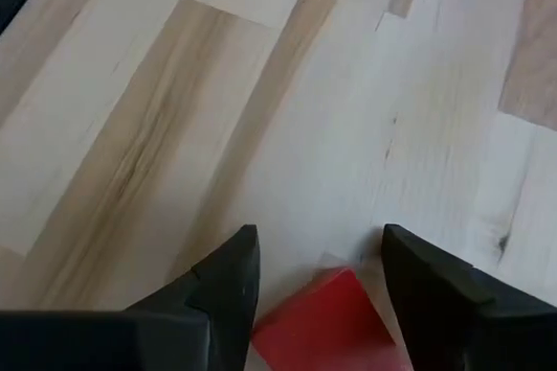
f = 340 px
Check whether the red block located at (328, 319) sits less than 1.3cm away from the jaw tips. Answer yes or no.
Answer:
no
